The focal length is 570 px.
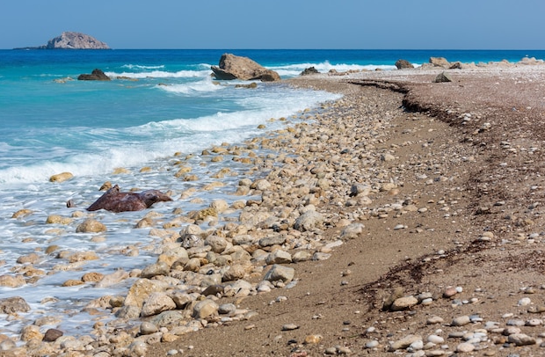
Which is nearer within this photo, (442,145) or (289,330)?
(289,330)

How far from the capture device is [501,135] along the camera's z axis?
30.3 ft

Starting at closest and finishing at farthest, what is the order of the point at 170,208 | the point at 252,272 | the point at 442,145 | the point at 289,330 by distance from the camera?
the point at 289,330 < the point at 252,272 < the point at 170,208 < the point at 442,145

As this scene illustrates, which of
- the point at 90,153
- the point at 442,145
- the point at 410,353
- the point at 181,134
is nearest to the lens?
the point at 410,353

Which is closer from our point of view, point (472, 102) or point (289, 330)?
point (289, 330)

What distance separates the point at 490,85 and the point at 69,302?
55.4 ft

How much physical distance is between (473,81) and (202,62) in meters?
59.5

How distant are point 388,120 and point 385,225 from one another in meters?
8.61

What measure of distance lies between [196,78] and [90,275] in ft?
134

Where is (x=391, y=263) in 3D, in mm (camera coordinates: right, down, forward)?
(1036, 738, 4916)

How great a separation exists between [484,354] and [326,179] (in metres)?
6.07

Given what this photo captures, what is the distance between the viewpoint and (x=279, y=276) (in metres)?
5.05

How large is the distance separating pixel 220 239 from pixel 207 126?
35.3 feet

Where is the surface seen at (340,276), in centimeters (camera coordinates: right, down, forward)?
(59, 85, 489)

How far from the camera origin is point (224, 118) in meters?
17.8

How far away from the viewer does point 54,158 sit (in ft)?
38.3

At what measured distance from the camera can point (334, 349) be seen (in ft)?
11.0

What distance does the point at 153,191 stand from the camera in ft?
28.2

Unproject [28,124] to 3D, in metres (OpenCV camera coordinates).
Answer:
(-7.27, -1.61, 16.87)

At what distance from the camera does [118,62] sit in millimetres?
77033

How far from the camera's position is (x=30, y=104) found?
23093mm

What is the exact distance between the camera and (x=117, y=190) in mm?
8543

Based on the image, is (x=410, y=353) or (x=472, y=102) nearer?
(x=410, y=353)
